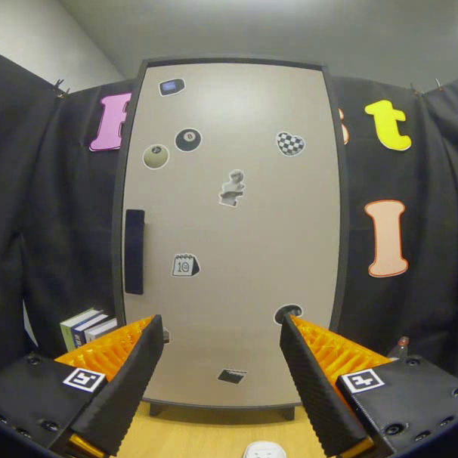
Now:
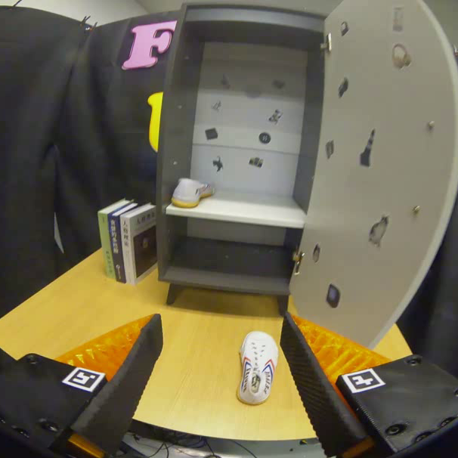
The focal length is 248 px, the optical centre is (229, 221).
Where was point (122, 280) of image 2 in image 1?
hidden
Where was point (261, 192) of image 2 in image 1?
hidden
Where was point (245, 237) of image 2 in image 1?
hidden
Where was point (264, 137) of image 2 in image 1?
hidden
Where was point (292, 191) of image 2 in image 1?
hidden
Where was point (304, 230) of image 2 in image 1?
hidden
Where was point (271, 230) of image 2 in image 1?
hidden
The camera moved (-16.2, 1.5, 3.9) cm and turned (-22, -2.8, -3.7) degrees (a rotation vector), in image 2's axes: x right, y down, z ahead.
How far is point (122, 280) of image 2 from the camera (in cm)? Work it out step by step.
Match in image 1: hidden, so can't triangulate
Depth by eye ≈ 71.9 cm
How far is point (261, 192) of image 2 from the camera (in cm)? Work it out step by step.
Match in image 1: hidden, so can't triangulate
Depth by eye ≈ 80.2 cm
